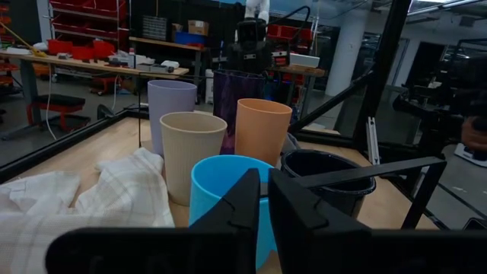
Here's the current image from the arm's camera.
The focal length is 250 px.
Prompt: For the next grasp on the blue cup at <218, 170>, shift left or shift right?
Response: left

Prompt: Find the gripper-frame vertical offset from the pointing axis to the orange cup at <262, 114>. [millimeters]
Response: down 22

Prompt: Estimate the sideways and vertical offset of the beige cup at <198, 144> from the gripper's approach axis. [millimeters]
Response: left 64; down 47

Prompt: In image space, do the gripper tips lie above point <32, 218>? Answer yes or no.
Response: Yes

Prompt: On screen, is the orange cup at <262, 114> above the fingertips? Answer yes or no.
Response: Yes

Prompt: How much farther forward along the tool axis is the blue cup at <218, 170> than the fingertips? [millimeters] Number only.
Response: 138

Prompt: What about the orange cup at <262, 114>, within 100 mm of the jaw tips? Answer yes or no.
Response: No

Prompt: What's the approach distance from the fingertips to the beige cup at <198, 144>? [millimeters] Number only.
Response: 169

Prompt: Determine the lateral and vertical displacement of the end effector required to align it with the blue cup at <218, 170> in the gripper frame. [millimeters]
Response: left 39; down 65

